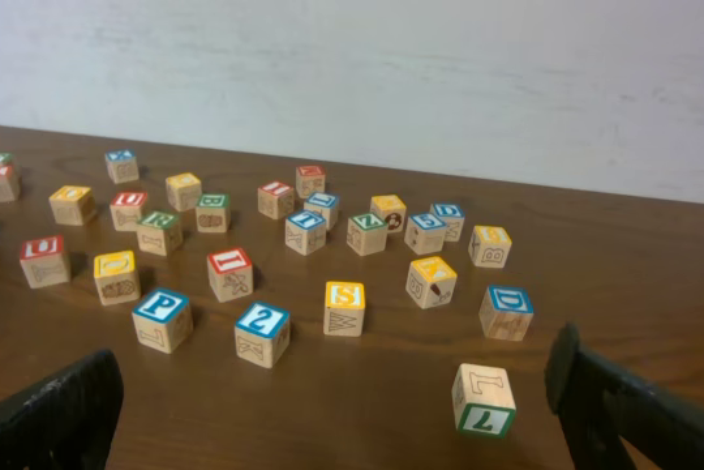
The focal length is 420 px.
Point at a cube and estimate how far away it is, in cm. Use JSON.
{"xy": [481, 391], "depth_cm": 25.9}
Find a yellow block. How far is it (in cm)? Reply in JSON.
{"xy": [114, 263], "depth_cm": 34.0}
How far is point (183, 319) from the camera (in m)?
0.305
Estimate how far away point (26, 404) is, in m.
0.070
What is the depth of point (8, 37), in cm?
59.3
